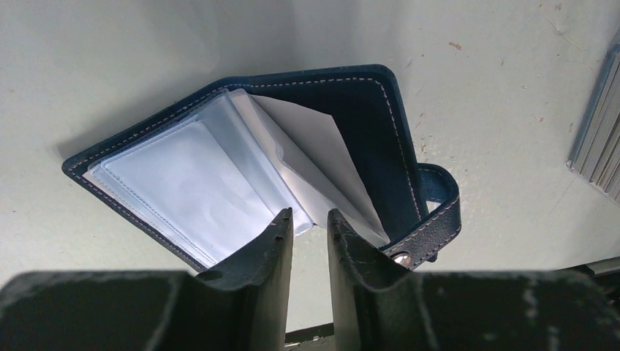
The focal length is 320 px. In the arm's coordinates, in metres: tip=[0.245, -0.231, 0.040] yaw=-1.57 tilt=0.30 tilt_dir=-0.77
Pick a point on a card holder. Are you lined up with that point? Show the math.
Card holder: pixel (352, 93)
Where the gripper would land: (304, 199)
Error right in the image ≈ 0.014 m
Error up in the image ≈ 0.062 m
Image right, in the arm's axes = (cos(yaw), sin(yaw)) = (cos(-1.57), sin(-1.57)) = (0.001, -1.000)
Image up, in the arm's axes = (-sin(yaw), cos(yaw)) = (1.000, 0.001)
Move = error right × image right + error up × image up = 0.014 × (0.001, -1.000) + 0.062 × (1.000, 0.001) = (0.062, -0.014) m
Goal = tip + move = (0.245, -0.231) + (0.062, -0.014) = (0.307, -0.245) m
Distance to move = √(0.062² + (-0.014)²) = 0.064 m
Lined up (within 0.02 m)? 0.064 ≥ 0.02, so no
